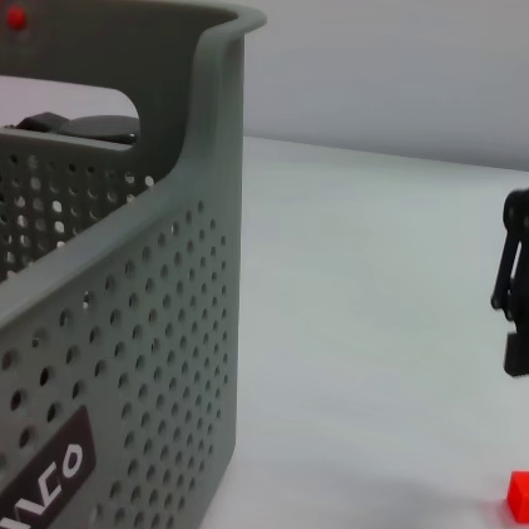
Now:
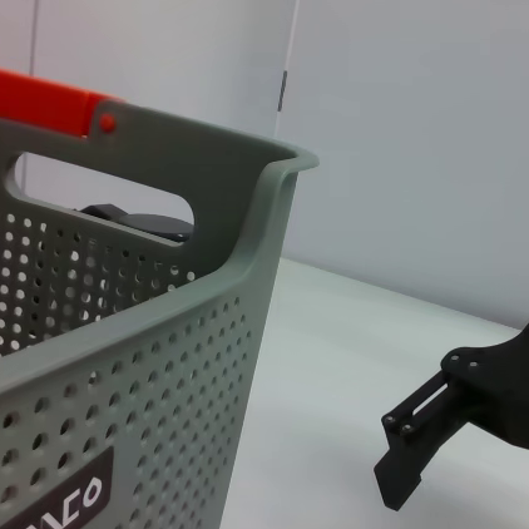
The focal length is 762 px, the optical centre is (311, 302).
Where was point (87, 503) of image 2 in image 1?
[68, 473]
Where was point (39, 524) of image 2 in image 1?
[14, 514]
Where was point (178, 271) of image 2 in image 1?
[134, 178]
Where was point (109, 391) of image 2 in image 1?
[64, 346]
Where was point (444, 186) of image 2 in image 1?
[415, 26]
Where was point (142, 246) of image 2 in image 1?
[88, 156]
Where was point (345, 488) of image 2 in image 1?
[360, 374]
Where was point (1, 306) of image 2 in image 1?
out of view
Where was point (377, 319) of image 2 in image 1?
[366, 186]
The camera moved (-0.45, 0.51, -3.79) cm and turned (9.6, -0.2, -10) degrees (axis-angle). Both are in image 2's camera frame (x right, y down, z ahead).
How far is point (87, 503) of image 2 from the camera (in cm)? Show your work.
In image 1: (68, 473)
Lens distortion: small
With the camera's turn undone = (68, 473) rotated by (-9.6, 0.2, 10) degrees = (20, 565)
Disparity in x = 20 − 87 = -67 px
Pixels from centre = 20 − 311 = -291 px
Depth = (focal length × move right − pixels from centre × move ahead) ÷ disparity = (762 × (-0.45) − (-291) × (-3.79)) ÷ (-67) = (-342.9 − 1102.89) ÷ (-67) = -1445.79 ÷ (-67) = 21.6 cm
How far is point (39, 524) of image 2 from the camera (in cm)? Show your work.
In image 1: (14, 514)
Lens distortion: small
With the camera's turn undone = (14, 514) rotated by (-9.6, 0.2, 10) degrees = (-46, 599)
Disparity in x = -46 − 39 = -85 px
Pixels from centre = -46 − 311 = -357 px
Depth = (focal length × move right − pixels from centre × move ahead) ÷ disparity = (762 × (-0.45) − (-357) × (-3.79)) ÷ (-85) = (-342.9 − 1353.03) ÷ (-85) = -1695.93 ÷ (-85) = 20.0 cm
